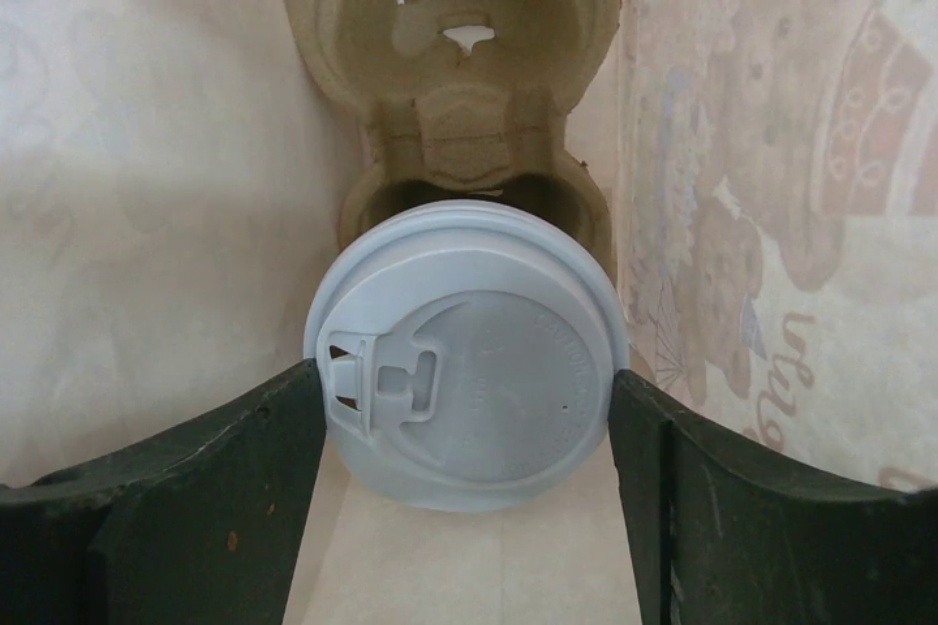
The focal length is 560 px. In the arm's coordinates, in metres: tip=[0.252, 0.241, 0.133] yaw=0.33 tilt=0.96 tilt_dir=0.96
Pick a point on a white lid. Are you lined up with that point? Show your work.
White lid: at (465, 332)
Spot straight below the gripper: (467, 376)
Gap right in the image ~ -0.009 m
Gap up in the image ~ 0.019 m
Image right, in the arm's axes = (cos(yaw), sin(yaw)) = (cos(0.33), sin(0.33)) = (0.946, 0.324)
Image up, in the arm's axes = (-sin(yaw), cos(yaw)) = (-0.324, 0.946)
Move = gap right * image right + gap up * image up = -0.009 * (0.946, 0.324) + 0.019 * (-0.324, 0.946) = (-0.015, 0.015) m
New position = tip + move = (0.252, 0.241) + (-0.015, 0.015) = (0.237, 0.256) m
Distance to move = sqrt((-0.015)**2 + 0.015**2) = 0.021 m
Lined up (within 0.02 m)? 0.021 >= 0.02, so no
